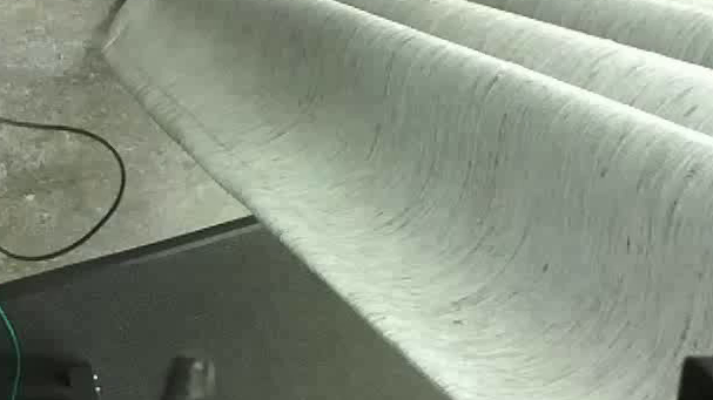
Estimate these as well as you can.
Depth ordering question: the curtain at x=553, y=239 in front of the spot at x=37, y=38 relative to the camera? Yes
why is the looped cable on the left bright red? It's not red, it's black.
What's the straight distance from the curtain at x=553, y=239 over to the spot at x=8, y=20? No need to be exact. I get 145 centimeters.
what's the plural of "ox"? Oxen
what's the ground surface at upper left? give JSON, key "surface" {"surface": "bare, worn concrete-looking floor"}
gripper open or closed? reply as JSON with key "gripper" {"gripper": "open"}
